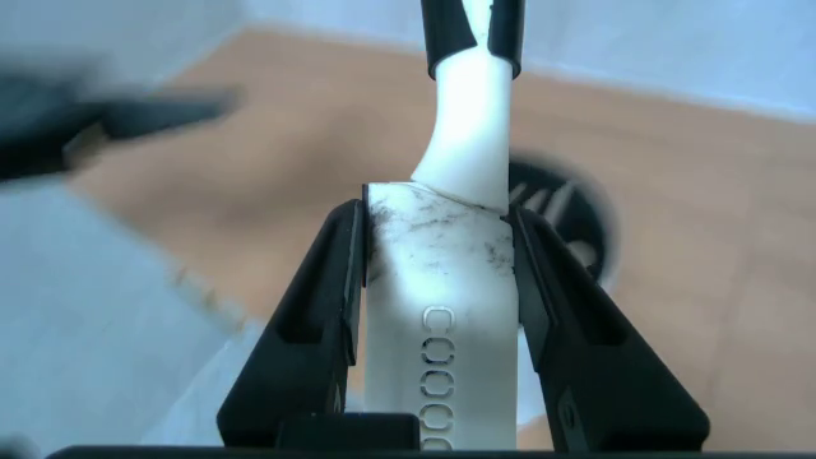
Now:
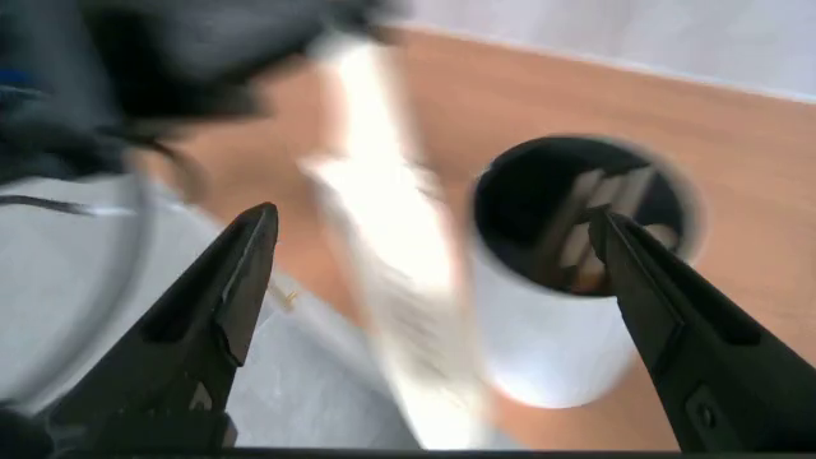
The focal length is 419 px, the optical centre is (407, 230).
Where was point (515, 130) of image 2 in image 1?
hidden
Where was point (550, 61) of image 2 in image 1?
hidden
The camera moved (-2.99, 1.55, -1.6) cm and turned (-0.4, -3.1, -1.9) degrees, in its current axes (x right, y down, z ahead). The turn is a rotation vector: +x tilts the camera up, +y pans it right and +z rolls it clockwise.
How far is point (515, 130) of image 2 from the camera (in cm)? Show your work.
Match in image 1: hidden, so can't triangulate
Depth by eye ≈ 67.3 cm
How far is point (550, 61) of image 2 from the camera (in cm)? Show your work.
Match in image 1: hidden, so can't triangulate
Depth by eye ≈ 76.6 cm
